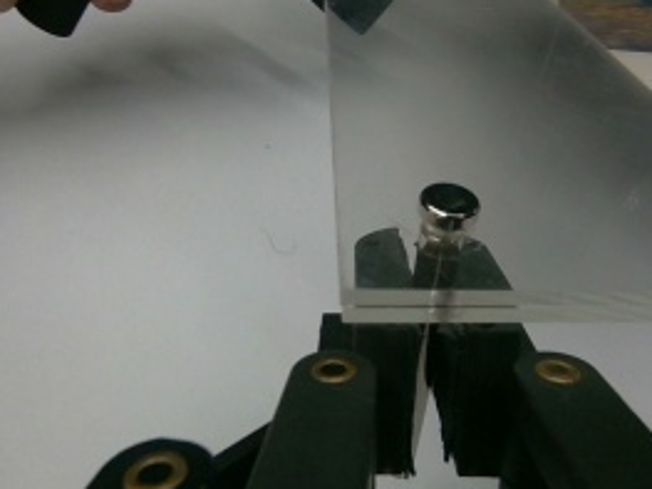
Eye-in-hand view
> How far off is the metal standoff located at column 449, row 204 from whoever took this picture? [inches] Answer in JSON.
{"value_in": 3.3}
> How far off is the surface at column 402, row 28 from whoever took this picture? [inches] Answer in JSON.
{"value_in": 8.2}
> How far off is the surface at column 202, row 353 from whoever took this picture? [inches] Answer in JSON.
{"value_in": 6.8}
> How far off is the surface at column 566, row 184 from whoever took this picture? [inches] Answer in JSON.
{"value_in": 5.8}
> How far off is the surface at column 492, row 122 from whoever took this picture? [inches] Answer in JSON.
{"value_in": 6.7}
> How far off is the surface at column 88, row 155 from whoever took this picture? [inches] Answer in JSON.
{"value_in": 9.5}
